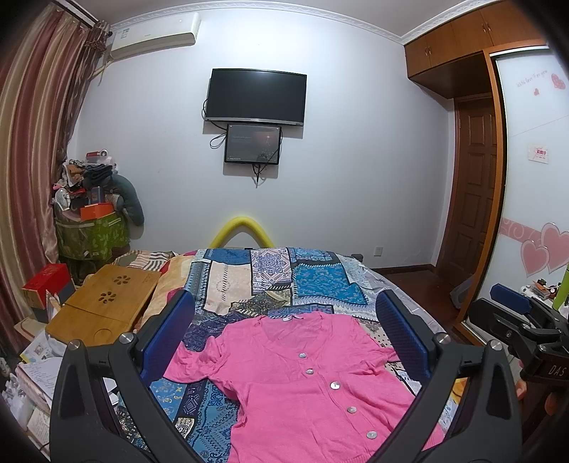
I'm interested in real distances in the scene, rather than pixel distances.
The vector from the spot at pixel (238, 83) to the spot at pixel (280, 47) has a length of fifty-one centimetres.
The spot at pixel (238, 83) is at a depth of one hundred thirty-two centimetres.
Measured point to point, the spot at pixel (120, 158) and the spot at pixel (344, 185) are one hundred ninety-one centimetres apart.
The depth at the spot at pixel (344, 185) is one hundred seventy-five centimetres.
